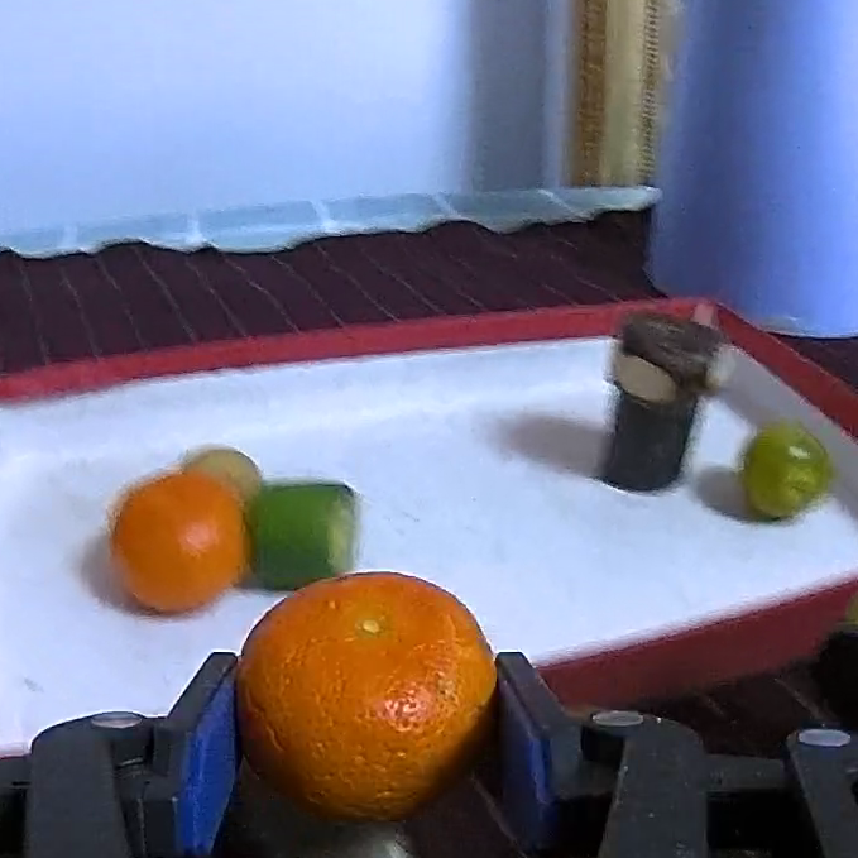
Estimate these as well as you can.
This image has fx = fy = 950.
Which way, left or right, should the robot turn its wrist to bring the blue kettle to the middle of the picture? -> right
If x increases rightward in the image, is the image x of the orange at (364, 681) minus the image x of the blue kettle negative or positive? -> negative
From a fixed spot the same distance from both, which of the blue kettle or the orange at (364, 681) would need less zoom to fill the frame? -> the blue kettle
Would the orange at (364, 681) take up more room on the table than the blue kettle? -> no
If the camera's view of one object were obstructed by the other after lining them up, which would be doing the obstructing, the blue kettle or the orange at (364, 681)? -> the orange
